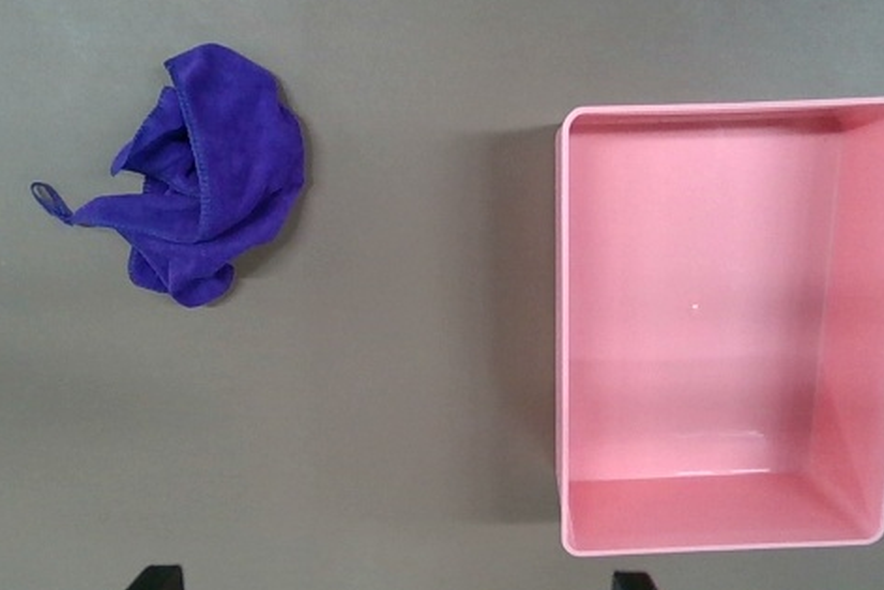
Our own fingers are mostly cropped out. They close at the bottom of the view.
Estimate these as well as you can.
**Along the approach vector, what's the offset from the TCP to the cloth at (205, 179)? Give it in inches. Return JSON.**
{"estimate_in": 14.3}

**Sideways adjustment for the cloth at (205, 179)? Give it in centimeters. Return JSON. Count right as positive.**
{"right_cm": -16.0}

